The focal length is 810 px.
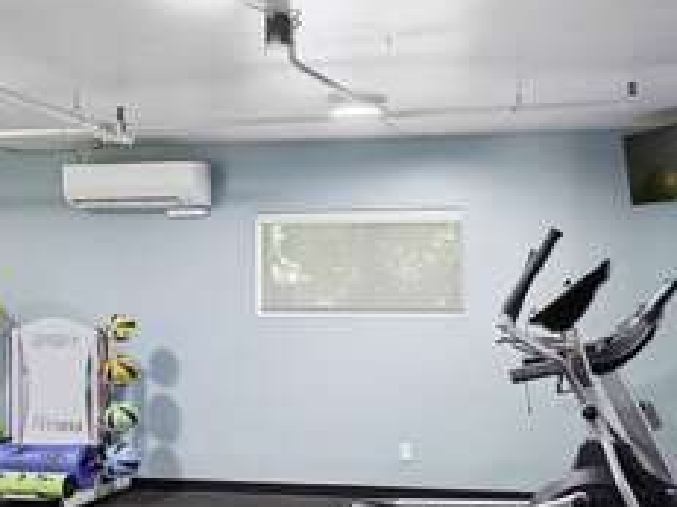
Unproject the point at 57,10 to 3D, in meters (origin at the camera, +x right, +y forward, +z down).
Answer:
(-1.12, 3.50, -0.97)

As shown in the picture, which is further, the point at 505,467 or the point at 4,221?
the point at 4,221

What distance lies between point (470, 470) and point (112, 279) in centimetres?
307

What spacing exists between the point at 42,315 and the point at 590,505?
467 cm

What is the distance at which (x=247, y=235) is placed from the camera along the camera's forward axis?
610cm

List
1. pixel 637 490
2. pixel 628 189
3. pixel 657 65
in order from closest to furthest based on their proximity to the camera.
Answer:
pixel 637 490 → pixel 657 65 → pixel 628 189

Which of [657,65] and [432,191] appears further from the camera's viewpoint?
[432,191]

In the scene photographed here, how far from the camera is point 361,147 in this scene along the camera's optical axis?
19.3 ft

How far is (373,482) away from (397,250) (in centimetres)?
168

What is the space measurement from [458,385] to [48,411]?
2.92 metres

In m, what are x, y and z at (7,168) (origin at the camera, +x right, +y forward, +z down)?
(-2.54, 6.66, -0.64)

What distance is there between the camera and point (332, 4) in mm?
3311

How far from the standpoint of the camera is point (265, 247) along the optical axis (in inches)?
241

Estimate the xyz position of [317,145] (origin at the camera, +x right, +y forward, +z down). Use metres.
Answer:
(-0.12, 5.99, -0.77)

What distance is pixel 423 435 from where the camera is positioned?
558 cm

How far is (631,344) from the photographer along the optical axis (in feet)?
11.5

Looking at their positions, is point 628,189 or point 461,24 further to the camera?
point 628,189

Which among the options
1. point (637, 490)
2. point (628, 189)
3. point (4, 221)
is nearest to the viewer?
point (637, 490)

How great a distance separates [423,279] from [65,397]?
2668 millimetres

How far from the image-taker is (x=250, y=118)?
17.8 ft

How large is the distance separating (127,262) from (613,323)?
3.64 m

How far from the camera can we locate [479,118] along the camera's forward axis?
5.16 metres

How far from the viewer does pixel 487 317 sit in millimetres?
5504
